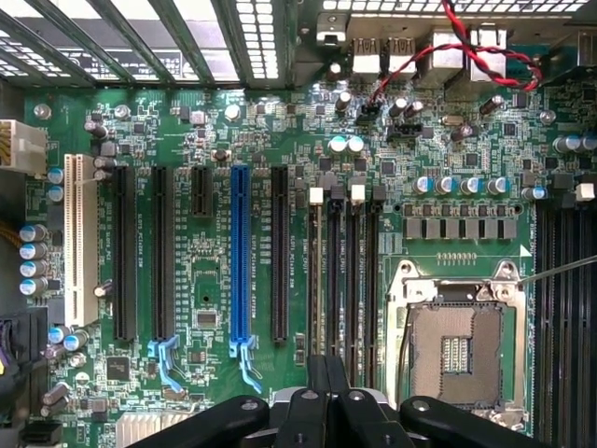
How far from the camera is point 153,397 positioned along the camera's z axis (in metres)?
0.197

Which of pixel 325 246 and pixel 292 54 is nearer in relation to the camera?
pixel 292 54

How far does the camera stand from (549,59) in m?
0.189

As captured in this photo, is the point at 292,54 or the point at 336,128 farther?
the point at 336,128

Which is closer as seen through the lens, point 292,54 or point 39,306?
point 292,54

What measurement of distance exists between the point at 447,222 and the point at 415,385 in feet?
0.295

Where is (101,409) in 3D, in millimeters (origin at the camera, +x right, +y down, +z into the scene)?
(-106, 97, 196)

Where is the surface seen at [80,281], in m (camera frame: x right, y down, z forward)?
(-0.108, 0.026, 0.181)

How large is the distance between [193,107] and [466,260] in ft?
0.555

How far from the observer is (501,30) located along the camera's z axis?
0.167 m

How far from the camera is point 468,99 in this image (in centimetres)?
19.6

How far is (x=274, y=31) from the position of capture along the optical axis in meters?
0.138

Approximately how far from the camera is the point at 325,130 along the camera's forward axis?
197 millimetres

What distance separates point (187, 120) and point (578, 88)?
0.214 meters

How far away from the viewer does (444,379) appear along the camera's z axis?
7.80 inches

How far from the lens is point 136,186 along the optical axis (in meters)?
0.195

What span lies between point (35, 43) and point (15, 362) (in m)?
0.134

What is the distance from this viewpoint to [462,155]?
0.199m

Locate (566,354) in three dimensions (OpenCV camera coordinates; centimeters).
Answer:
(14.8, 6.9, 19.9)

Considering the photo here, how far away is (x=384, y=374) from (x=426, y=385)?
0.024m

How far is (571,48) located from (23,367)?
306 millimetres
